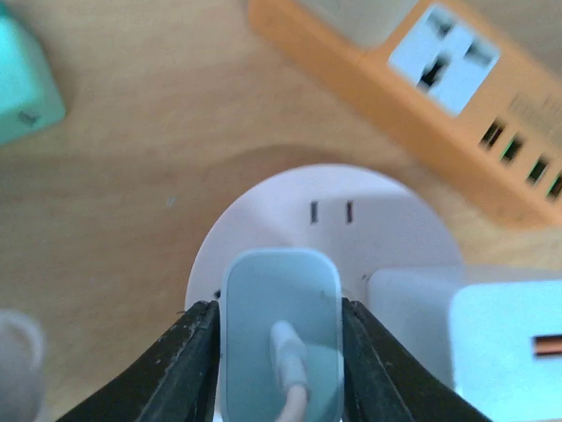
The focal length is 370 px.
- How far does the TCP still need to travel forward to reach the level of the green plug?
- 5.8 cm.
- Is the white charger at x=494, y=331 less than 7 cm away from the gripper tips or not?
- Yep.
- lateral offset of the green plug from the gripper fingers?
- 9.2 cm to the left.
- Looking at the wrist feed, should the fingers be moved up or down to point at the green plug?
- Up.
